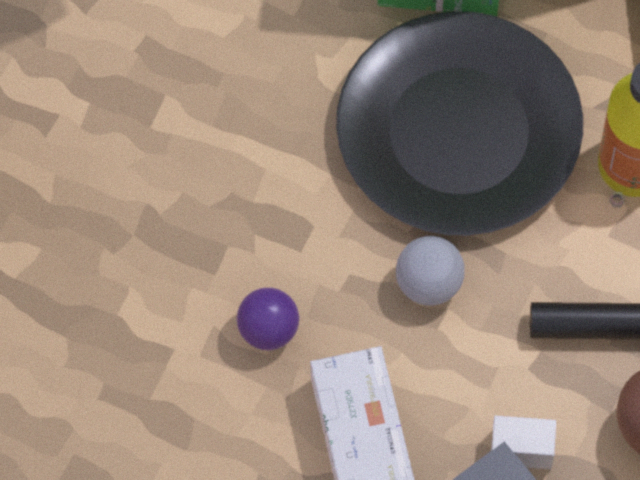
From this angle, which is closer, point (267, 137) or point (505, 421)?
point (505, 421)

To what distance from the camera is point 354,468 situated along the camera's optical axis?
1755mm

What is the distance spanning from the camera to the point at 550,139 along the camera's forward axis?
6.145 feet

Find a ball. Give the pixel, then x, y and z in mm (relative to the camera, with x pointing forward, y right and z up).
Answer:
(430, 270), at (1799, 74, -21)

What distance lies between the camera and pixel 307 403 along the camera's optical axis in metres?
1.81

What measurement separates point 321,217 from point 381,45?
133 mm

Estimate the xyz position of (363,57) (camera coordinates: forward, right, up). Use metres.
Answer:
(1.891, 0.031, 0.129)

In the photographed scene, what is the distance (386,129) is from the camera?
1885 millimetres

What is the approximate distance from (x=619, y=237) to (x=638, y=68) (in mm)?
149

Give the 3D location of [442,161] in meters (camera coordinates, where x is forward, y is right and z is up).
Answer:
(1.876, 0.086, 0.055)

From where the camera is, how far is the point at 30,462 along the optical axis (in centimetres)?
180.0

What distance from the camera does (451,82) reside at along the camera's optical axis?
1899 millimetres

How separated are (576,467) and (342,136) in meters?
0.28

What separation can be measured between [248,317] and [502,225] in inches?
7.47

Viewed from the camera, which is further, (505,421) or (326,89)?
(326,89)

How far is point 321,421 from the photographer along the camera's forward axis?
70.86 inches

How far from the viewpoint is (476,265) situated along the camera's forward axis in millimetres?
1849
